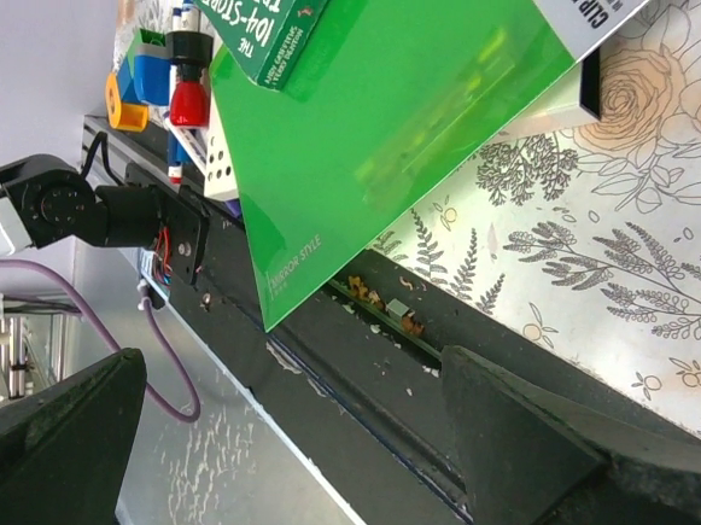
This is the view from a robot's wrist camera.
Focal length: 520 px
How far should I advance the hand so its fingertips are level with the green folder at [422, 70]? Estimated 0.167 metres.
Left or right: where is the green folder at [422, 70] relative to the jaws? Pretty sure it's right.
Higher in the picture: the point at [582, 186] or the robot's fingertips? The point at [582, 186] is higher in the picture.
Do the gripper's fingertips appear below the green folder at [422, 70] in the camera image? Yes.
